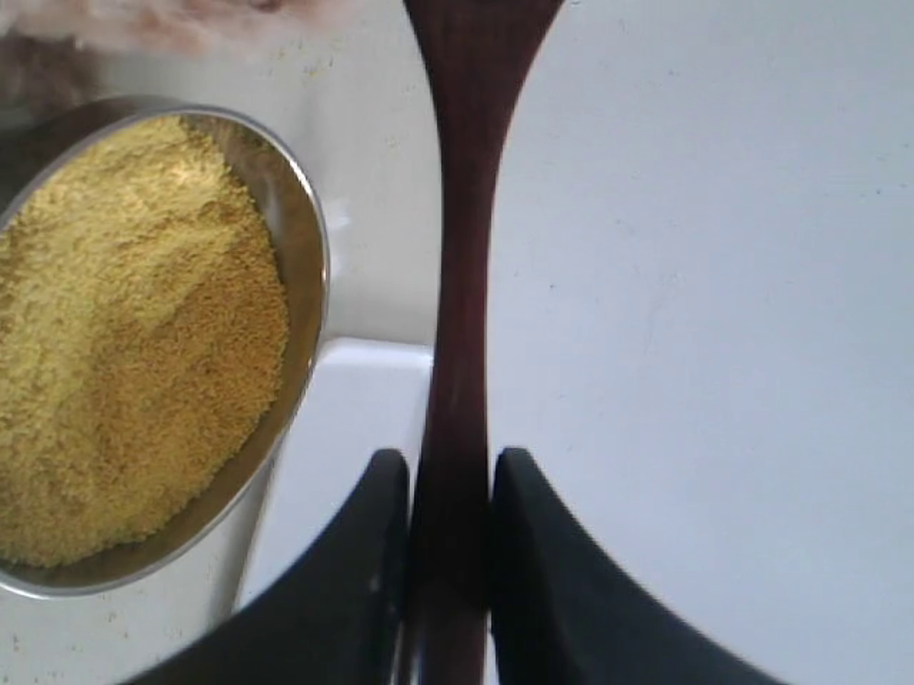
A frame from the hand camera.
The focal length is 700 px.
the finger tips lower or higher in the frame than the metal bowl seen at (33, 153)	lower
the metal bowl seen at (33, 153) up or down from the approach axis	up
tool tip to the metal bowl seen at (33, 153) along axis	6 cm
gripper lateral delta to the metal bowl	9 cm to the left
